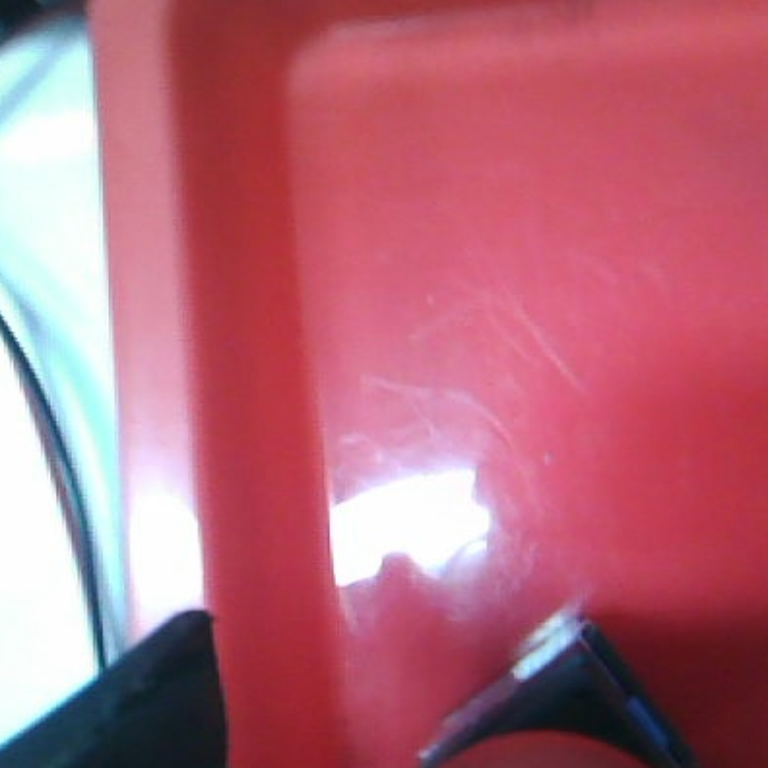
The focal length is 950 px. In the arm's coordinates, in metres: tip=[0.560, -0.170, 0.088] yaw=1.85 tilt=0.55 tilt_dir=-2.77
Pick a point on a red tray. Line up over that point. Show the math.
Red tray: pixel (640, 297)
Going straight down, the gripper lands at: (547, 651)
Offset right in the picture ≈ 0.019 m
Offset up in the picture ≈ 0.064 m
Picture right, in the arm's axes = (cos(yaw), sin(yaw)) = (cos(1.85), sin(1.85)) = (-0.276, 0.961)
Picture up, in the arm's axes = (-sin(yaw), cos(yaw)) = (-0.961, -0.276)
Move = offset right × picture right + offset up × picture up = 0.019 × (-0.276, 0.961) + 0.064 × (-0.961, -0.276) = (-0.067, 0.001) m
Goal = tip + move = (0.560, -0.170) + (-0.067, 0.001) = (0.493, -0.169) m
Distance to move = √((-0.067)² + 0.001²) = 0.067 m
Lined up before moving (within 0.02 m)? 0.067 ≥ 0.02, so no
